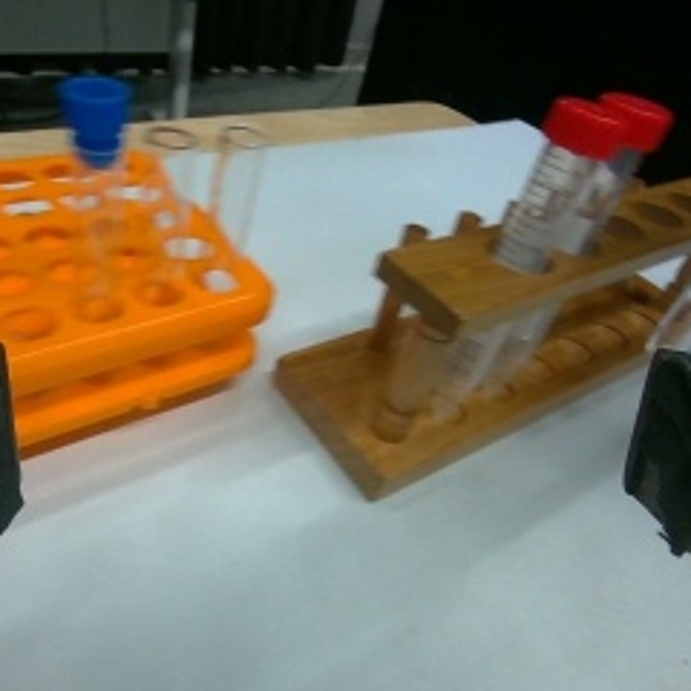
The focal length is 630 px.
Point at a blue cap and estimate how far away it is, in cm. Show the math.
Pixel: (93, 96)
Endpoints: (95, 76), (95, 165)
Span in the image = 165 - 76 = 89 px
True span ≈ 2.3 cm
Distance = focal length * true span / span in the image = 630 * 2.3 / 89 = 16.3 cm
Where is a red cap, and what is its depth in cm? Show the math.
Pixel: (583, 125)
Endpoints: (551, 114), (619, 143)
Span in the image = sqrt((619 - 551)^2 + (143 - 114)^2) = 74 px
True span ≈ 2.0 cm
Distance = focal length * true span / span in the image = 630 * 2.0 / 74 = 17.0 cm
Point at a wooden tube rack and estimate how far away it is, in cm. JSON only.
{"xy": [462, 295], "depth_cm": 17.8}
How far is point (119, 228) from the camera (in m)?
0.187
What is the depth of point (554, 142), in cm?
18.0
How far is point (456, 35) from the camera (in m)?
1.257
